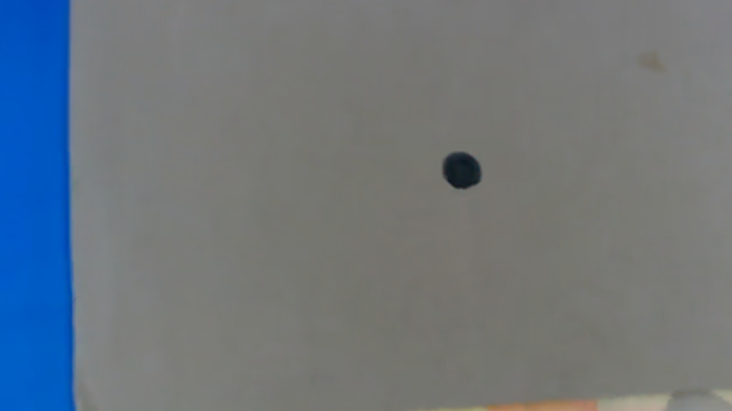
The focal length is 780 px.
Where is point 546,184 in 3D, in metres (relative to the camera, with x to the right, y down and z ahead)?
(0.103, -0.012, 0.437)

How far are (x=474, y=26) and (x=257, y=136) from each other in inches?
5.59

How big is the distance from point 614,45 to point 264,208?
0.223 m

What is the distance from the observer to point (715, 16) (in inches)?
17.30

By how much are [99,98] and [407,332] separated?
0.748 feet

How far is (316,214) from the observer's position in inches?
17.80

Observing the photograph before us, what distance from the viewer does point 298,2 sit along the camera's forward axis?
475 millimetres

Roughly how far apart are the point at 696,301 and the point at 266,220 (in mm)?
247

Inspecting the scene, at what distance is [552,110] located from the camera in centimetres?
44.3

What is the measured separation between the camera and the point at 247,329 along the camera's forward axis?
1.467 feet

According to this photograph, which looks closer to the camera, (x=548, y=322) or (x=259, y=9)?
(x=548, y=322)

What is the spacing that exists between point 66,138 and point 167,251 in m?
0.092

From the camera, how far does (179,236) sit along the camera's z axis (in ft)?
1.511

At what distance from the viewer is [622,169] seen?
432 mm

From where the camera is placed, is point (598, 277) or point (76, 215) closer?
point (598, 277)

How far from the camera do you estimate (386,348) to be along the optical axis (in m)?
0.434

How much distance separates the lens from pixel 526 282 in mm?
429

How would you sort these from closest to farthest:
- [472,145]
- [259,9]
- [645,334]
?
[645,334]
[472,145]
[259,9]

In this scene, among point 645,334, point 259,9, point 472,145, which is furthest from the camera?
point 259,9

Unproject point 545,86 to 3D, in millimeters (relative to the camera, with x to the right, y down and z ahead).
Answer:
(103, -69, 446)

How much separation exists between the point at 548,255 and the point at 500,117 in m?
0.084

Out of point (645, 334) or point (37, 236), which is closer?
point (645, 334)

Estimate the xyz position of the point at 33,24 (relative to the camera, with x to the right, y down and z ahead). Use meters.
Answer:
(-0.197, -0.107, 0.494)
